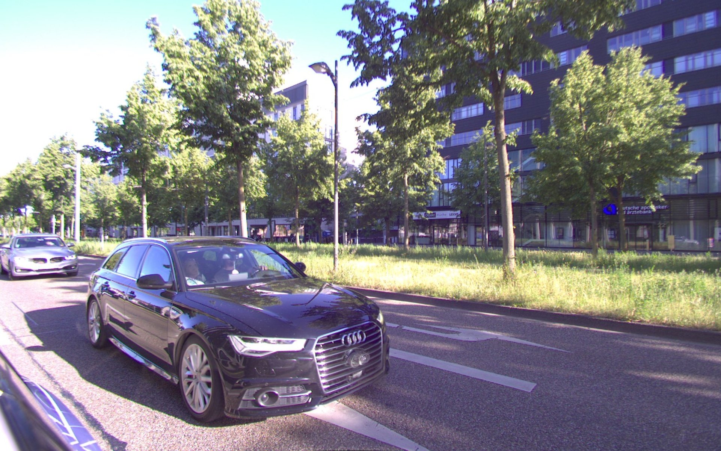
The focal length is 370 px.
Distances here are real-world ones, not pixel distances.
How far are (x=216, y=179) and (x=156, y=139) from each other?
1367 centimetres

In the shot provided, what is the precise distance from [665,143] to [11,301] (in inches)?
857

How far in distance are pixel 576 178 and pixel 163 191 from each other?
41761mm

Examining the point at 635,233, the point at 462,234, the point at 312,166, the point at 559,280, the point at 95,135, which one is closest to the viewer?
the point at 559,280

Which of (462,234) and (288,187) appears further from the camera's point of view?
(462,234)

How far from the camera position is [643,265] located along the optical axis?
13.5 metres

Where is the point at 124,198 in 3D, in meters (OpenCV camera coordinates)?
(-34.61, -3.78, 56.20)

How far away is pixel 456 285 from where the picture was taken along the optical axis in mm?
8126

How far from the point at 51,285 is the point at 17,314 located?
4508 mm

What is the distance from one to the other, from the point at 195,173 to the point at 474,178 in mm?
29813

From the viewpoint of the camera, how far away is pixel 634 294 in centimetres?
667

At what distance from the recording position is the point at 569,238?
39415 millimetres

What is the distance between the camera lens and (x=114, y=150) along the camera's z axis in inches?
802

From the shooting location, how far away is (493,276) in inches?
374

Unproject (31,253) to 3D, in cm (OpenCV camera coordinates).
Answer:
(-1097, 95, 1272)

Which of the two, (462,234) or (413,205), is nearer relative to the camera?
(413,205)

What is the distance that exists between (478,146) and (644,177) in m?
12.0

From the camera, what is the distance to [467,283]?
8.43m

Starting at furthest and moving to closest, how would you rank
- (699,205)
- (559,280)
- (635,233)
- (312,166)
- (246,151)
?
(635,233), (699,205), (312,166), (246,151), (559,280)

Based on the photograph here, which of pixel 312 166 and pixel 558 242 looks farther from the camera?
pixel 558 242

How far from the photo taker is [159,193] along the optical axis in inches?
1747

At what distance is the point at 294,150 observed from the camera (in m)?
27.6

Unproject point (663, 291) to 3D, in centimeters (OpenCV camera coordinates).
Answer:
(492, 105, 596)
